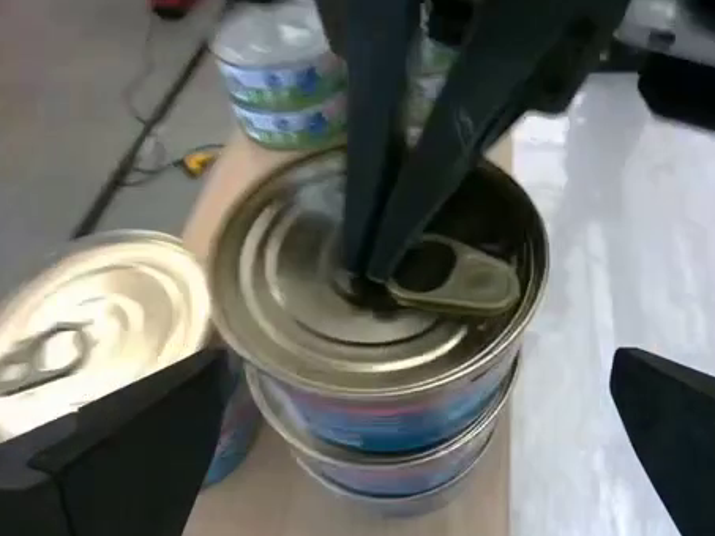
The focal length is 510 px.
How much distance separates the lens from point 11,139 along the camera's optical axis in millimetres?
2161

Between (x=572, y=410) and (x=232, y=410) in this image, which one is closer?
(x=232, y=410)

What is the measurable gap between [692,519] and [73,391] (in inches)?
6.53

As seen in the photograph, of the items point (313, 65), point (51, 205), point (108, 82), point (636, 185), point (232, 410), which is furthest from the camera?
point (108, 82)

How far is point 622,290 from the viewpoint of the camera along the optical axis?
0.425 meters

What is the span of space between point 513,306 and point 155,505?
0.263 ft

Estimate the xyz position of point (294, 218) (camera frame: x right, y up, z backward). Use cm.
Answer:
(-1.7, 1.3, -13.8)

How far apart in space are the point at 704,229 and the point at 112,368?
0.493 m

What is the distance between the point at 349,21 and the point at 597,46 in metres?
0.054

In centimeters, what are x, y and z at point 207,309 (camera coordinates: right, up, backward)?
(-5.0, -1.4, -17.4)

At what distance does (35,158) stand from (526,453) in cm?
226.8

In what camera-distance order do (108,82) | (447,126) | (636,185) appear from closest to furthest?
(447,126) < (636,185) < (108,82)

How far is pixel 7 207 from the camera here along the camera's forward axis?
6.238ft

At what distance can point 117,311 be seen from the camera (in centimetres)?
17.8

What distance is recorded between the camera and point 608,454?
34.6cm

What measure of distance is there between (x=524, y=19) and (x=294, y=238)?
73mm

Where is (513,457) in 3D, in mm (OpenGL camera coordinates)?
(111, -135, -354)

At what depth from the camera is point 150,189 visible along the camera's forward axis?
1866mm

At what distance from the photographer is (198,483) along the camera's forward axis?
0.303 ft

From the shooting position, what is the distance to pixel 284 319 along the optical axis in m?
0.122

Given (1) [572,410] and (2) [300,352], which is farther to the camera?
(1) [572,410]

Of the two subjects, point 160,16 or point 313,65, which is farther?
point 160,16

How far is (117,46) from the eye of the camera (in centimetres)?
252.3
